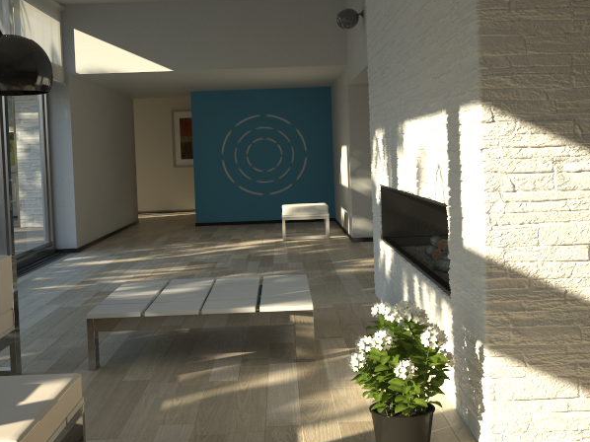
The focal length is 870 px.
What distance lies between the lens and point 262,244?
11075mm

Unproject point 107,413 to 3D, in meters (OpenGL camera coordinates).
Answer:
(-0.84, -0.86, -3.93)

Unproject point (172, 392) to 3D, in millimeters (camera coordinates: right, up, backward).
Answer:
(-592, -824, -4252)

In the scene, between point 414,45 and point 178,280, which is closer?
point 414,45

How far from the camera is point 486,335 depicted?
3.19 metres

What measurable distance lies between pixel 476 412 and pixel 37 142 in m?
8.07

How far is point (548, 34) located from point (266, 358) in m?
2.51

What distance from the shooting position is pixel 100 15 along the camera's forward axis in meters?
10.6

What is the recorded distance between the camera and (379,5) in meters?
5.96

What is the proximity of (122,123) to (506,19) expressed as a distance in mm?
11804

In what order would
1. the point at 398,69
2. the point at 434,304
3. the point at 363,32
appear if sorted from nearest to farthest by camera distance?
the point at 434,304 → the point at 398,69 → the point at 363,32

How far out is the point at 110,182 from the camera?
13.1 m

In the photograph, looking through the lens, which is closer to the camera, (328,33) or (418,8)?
(418,8)

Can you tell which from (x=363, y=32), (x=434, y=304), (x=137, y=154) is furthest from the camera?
(x=137, y=154)

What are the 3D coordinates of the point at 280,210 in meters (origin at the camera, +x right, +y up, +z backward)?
(-0.23, 0.17, -14.31)

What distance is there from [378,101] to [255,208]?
8248 millimetres

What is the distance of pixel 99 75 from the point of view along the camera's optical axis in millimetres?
10945

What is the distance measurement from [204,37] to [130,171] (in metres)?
4.79

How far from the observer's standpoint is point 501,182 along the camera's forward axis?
10.3ft

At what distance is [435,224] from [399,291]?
1.03 m

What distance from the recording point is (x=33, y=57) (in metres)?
2.90

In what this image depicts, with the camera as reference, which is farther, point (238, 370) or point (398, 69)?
point (398, 69)

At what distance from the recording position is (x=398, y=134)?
5.24 metres
